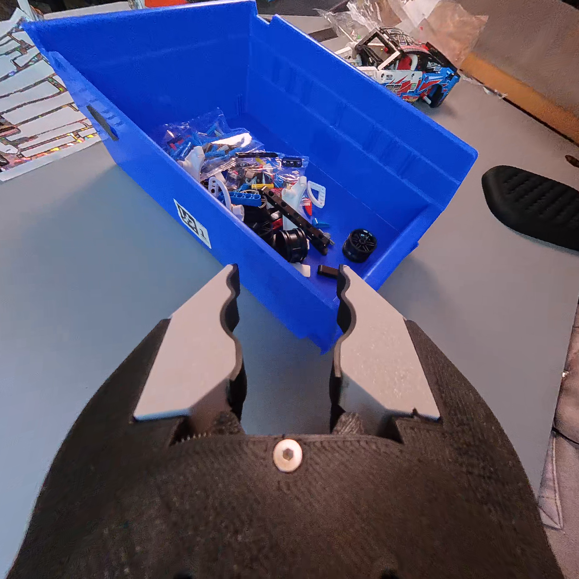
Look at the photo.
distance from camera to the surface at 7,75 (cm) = 27.1
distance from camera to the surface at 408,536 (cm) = 4.0
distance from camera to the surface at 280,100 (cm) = 29.2
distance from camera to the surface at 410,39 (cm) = 38.0
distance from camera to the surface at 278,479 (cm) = 4.7
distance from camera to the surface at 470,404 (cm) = 6.4
